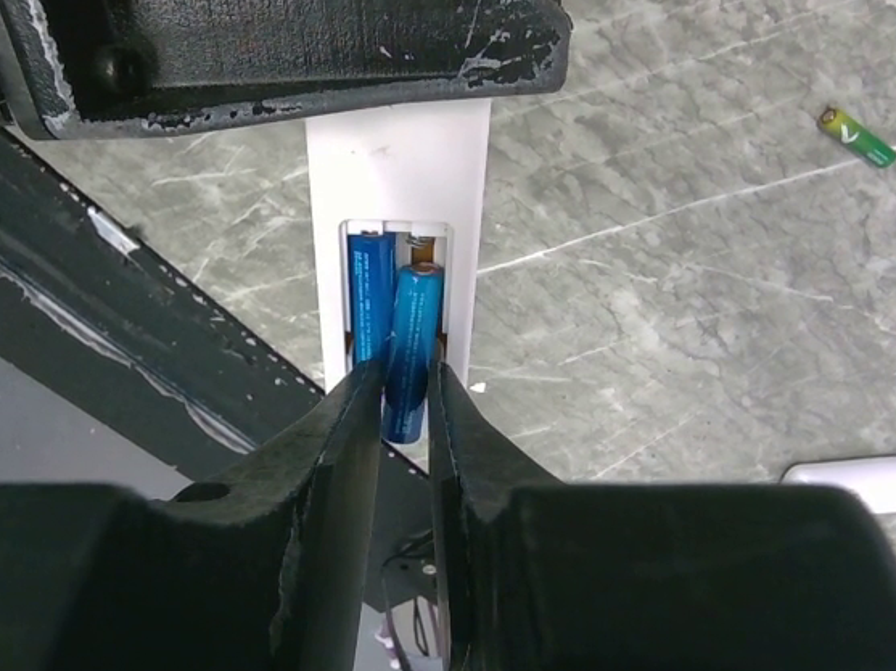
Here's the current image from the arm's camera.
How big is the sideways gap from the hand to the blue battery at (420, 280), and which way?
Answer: right by 0.5 cm
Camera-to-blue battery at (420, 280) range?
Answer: 13.8 cm
